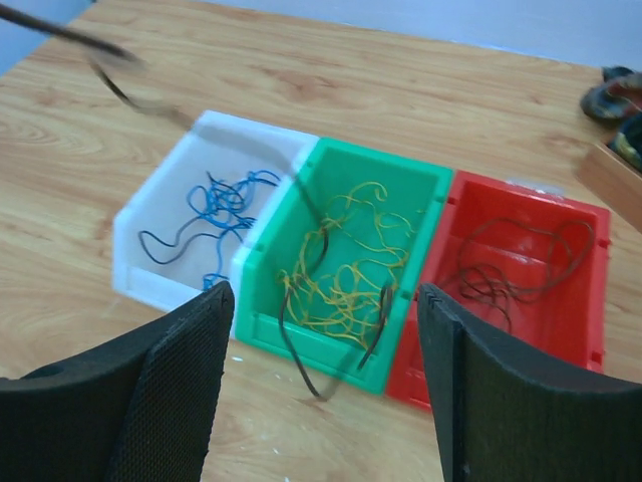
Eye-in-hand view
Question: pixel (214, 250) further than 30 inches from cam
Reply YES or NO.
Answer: NO

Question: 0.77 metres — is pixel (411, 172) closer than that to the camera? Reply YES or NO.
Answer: YES

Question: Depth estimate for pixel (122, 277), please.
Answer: Looks like 367 millimetres.

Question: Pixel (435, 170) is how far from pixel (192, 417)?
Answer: Looks like 292 millimetres.

